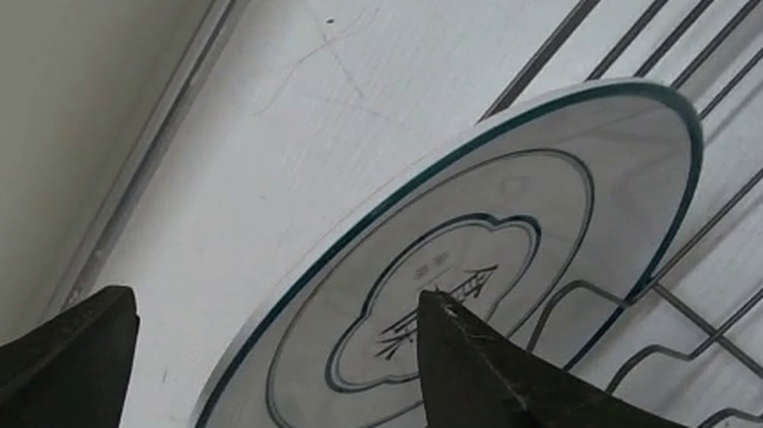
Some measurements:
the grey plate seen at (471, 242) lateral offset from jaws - Right 2.3 inches.
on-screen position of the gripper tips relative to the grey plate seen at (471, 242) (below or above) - Below.
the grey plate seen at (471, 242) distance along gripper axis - 2.0 inches.
